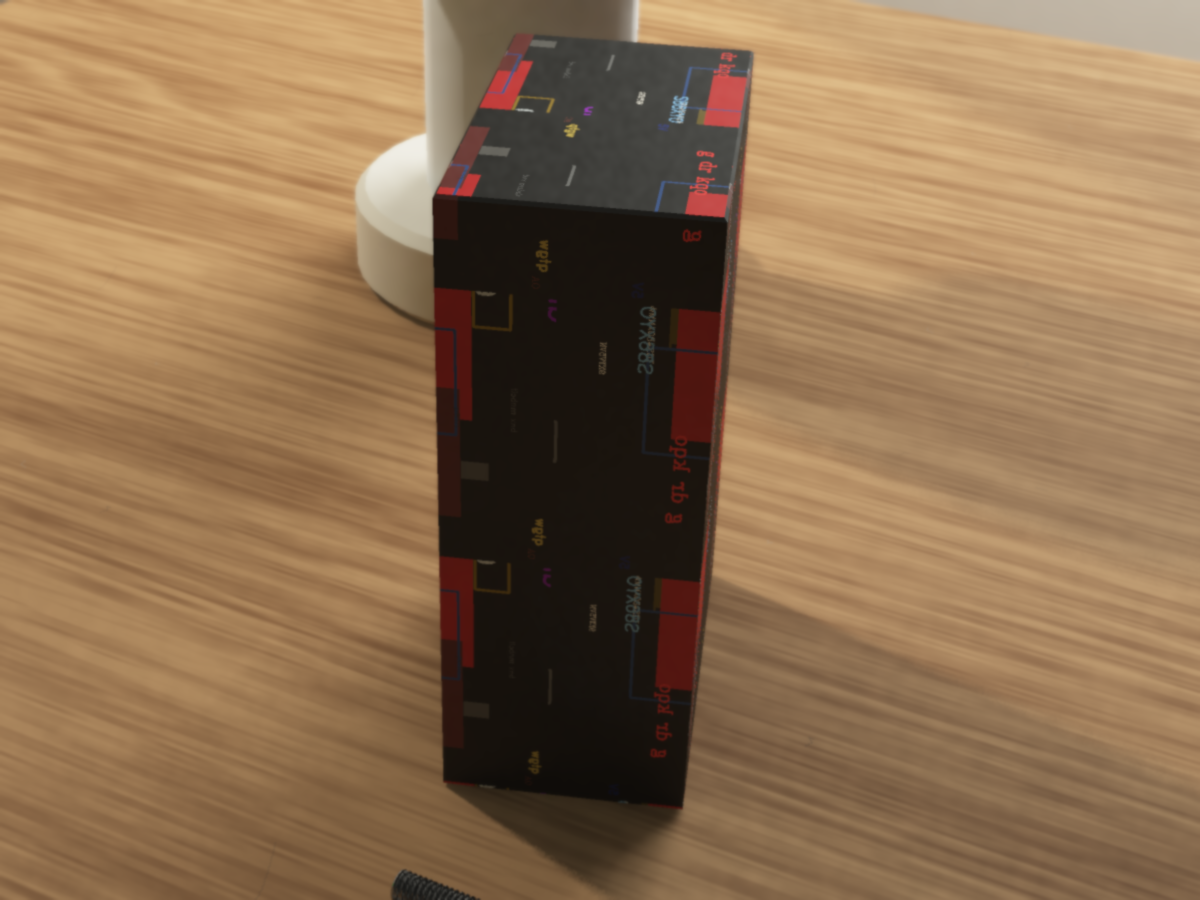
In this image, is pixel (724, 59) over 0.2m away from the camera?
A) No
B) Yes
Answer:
B
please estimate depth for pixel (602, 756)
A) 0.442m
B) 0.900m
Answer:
A
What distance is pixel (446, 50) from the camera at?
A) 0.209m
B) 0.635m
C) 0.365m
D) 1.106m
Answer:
B
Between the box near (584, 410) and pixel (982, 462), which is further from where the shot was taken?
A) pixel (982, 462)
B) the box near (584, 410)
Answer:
A
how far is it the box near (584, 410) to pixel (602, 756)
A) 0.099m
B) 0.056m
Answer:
A
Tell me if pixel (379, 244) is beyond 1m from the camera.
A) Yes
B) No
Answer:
B
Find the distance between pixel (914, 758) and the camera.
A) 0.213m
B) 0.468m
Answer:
B
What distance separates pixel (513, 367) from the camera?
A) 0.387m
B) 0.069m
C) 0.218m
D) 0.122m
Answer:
A
